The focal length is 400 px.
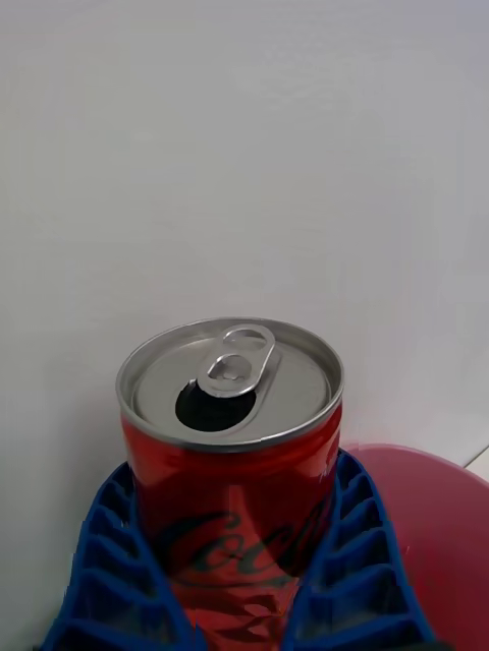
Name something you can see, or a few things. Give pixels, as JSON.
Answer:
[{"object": "can", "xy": [231, 457]}]

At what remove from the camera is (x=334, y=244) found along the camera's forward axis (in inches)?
8.54

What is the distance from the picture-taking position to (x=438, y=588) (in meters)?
0.335

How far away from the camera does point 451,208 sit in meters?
0.281

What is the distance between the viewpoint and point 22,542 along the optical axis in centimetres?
16.7

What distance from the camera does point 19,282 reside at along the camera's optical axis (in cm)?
12.7

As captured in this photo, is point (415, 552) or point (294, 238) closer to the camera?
point (294, 238)

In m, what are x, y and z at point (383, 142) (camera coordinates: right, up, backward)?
(0.074, 0.097, -0.210)

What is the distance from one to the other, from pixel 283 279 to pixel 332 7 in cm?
11.4

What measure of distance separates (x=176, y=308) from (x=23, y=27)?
3.94 inches

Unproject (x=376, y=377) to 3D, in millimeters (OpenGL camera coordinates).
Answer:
(105, -40, -314)

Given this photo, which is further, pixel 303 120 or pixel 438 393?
pixel 438 393

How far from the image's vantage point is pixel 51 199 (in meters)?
0.123

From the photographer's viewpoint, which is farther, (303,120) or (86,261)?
(303,120)

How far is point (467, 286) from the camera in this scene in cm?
35.5

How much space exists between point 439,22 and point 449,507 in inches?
13.30

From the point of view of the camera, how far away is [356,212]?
0.217m

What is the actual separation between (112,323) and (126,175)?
2.14 inches
